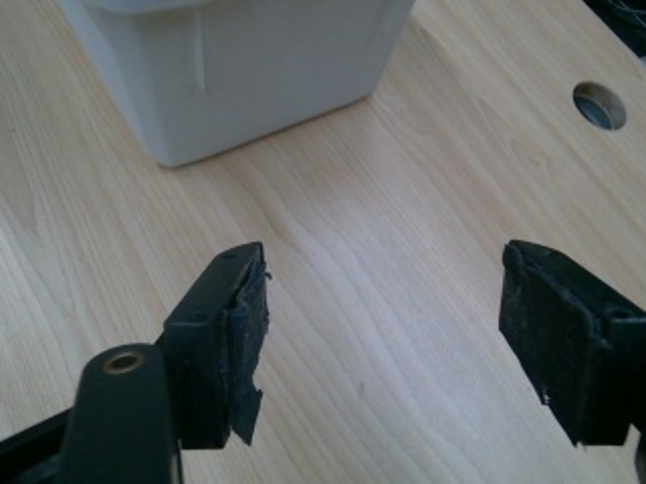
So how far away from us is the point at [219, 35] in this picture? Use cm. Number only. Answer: 17.8
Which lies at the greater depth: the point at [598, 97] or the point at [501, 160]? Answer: point at [598, 97]
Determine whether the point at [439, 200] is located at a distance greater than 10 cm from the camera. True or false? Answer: True.
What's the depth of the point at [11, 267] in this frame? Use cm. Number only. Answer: 21.7
